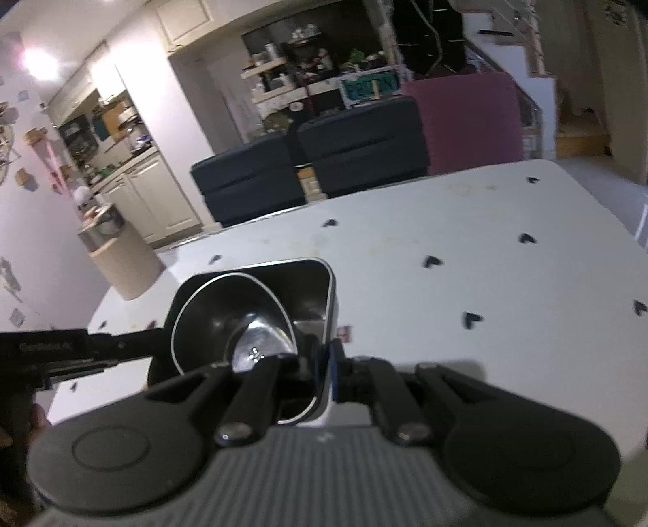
Find the distance between pixel (x=328, y=93) and the camera. Measure in meters. Roughly is fine.
I'd estimate 1.8 metres.
Not the pixel distance, the real one: how far is pixel (x=410, y=57) from pixel (x=328, y=93) (meters)? Roughly is fine.
roughly 0.6 metres
What's the distance from my viewpoint to pixel (x=305, y=271) (meters)? Roughly is fine.
Its depth is about 0.2 metres.
Estimate how far from the lens pixel (x=83, y=161) is. Measure in meters. Roughly is fine.
Close to 2.3 metres.
